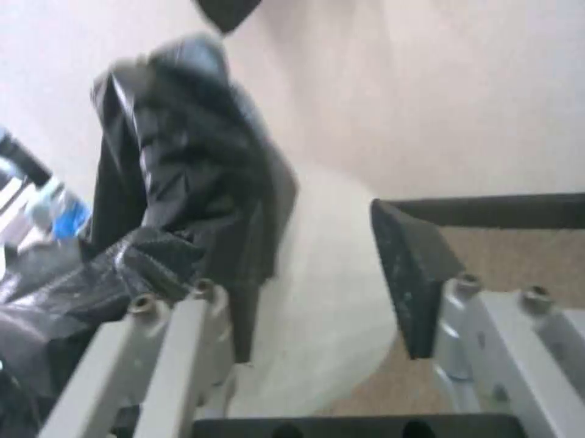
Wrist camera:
Query: Point (195, 24) from point (354, 18), distance?
a: 26.4cm
b: 49.6cm
Result: a
Query: Calculate the distance from point (314, 41) to point (304, 38).
Result: 1.7cm
Query: Tell me the distance from the viewpoint to point (195, 24).
a: 217.2cm
b: 104.1cm
c: 49.9cm
d: 453.3cm
Result: c
Query: Need the farther of point (197, 25) and point (229, 27) from the camera.
a: point (229, 27)
b: point (197, 25)
Result: b
Query: How far into the scene is point (314, 41), counting from the camera?
a: 71.9cm
b: 47.7cm
Result: b
Query: What depth would a depth sensor at the camera report for point (304, 38)?
a: 48.0cm
b: 72.4cm
Result: a
